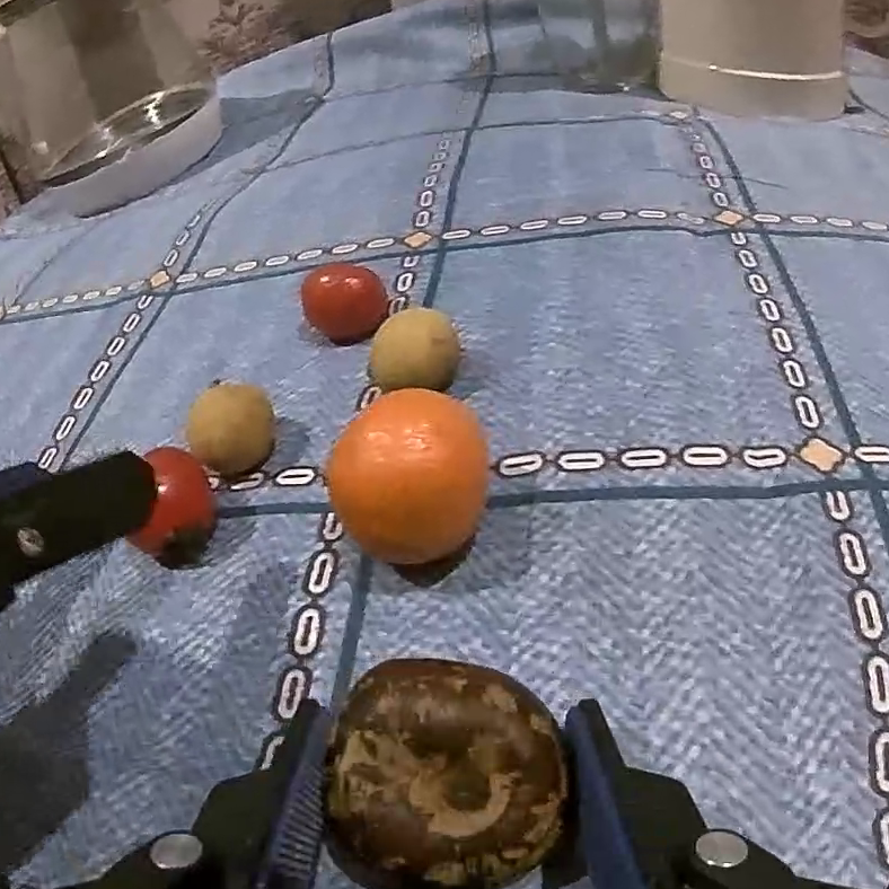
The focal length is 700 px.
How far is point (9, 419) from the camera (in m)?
0.252
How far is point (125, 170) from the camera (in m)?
0.393
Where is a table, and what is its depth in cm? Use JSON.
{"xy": [676, 282], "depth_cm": 21.2}
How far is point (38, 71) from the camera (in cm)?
35.5
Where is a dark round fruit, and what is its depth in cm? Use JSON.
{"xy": [447, 776], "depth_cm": 10.2}
